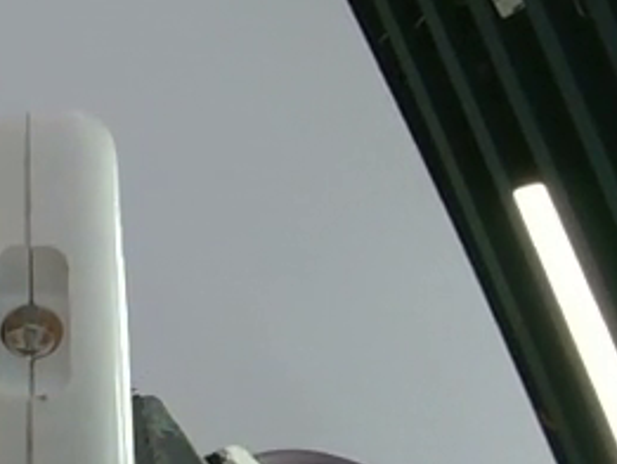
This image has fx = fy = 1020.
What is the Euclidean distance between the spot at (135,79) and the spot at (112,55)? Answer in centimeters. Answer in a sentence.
The distance of the spot at (135,79) from the spot at (112,55) is about 2.9 cm.

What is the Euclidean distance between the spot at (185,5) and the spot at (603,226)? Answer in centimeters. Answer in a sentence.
The distance of the spot at (185,5) from the spot at (603,226) is about 181.4 cm.

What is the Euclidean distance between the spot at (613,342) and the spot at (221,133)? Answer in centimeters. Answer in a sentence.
The distance of the spot at (613,342) from the spot at (221,133) is about 183.5 cm.

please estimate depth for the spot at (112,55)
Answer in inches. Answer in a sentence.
The spot at (112,55) appears at a camera distance of 35.0 in.

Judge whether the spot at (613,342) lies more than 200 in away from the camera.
No

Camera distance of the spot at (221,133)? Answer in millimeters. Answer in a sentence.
From the lens, the spot at (221,133) is about 926 mm away.

